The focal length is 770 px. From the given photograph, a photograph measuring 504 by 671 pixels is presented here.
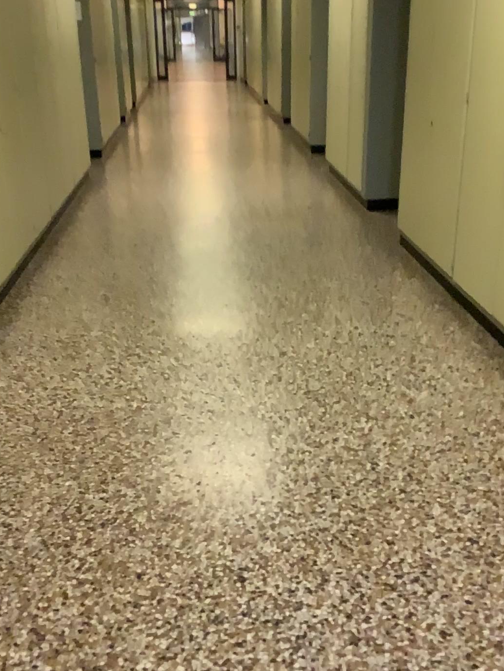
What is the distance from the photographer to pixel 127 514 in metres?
2.55

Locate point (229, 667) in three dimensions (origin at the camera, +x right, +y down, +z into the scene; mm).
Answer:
(-56, 828, 1938)

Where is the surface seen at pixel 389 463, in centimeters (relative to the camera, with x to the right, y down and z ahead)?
(50, 47, 279)

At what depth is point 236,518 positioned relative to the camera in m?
2.52

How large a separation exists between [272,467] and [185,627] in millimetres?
823

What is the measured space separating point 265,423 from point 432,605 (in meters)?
1.14

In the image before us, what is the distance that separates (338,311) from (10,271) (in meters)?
2.00

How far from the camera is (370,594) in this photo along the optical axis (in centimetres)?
216

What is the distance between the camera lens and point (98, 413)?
320cm

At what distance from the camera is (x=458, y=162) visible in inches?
164

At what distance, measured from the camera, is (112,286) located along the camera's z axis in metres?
4.71

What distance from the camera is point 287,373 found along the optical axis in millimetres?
3526

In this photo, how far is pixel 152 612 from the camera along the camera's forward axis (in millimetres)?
2128

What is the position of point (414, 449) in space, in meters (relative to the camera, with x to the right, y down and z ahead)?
(0.61, 0.43, 2.87)

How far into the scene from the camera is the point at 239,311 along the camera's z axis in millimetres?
4278

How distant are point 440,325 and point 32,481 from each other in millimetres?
2253
